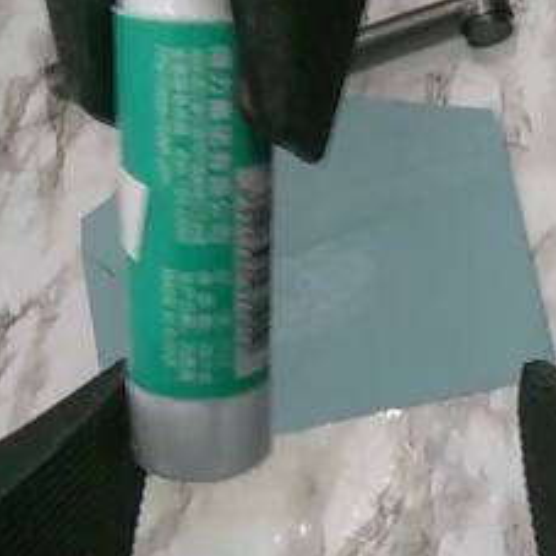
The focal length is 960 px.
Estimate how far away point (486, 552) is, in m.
0.434
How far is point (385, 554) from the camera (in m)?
0.443
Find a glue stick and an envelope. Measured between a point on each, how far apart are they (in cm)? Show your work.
Glue stick: pixel (192, 162), depth ≈ 11.2 cm
Envelope: pixel (405, 285), depth ≈ 45.7 cm
Difference in the image plane ≈ 4.1 cm
Depth difference = 45.7 - 11.2 = 34.5 cm
Distance = √(difference in the image plane² + depth difference²) = √(4.1² + 34.5²) = 34.7 cm
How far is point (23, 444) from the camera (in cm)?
10.9
